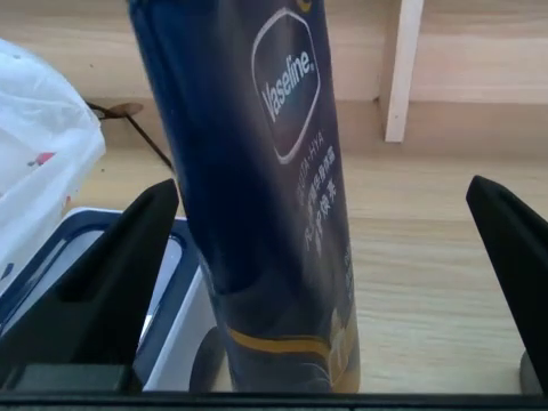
Say the depth of pixel x=364, y=122. Measure in millimetres. Digits only.
=> 414
Check which of pixel x=536, y=284 and pixel x=485, y=125 is farther from the camera.
=> pixel x=485, y=125
Pixel x=536, y=284 is how far from pixel x=500, y=329 (millimetres)? Digits only.
=> 153
What's the camera's distance to pixel x=507, y=178 (millimetres)? Digits only.
=> 313
What depth would a depth sensor at the camera report for pixel x=493, y=112 (millimetres)? Digits only.
=> 404
i need the depth for pixel x=417, y=175
Measure in millimetres. Digits only.
=> 329
If you measured straight from pixel x=507, y=178 to pixel x=493, y=112 with a ruler, what would you get (millimetres)? Digits only.
=> 129
Find the depth of pixel x=500, y=329. Measure in millimetres. Digits only.
=> 209
